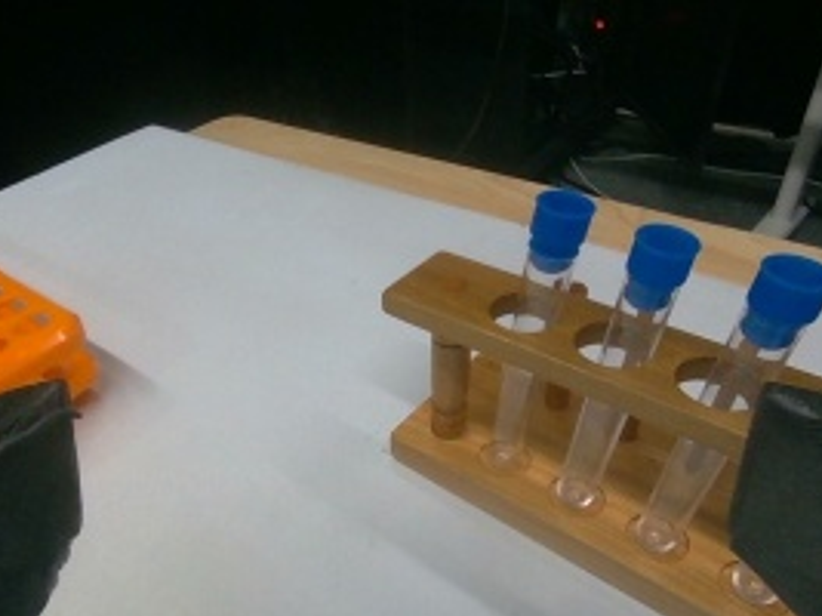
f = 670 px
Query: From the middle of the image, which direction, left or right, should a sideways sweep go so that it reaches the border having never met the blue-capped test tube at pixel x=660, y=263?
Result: left
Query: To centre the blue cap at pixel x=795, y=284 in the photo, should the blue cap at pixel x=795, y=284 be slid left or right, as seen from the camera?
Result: left
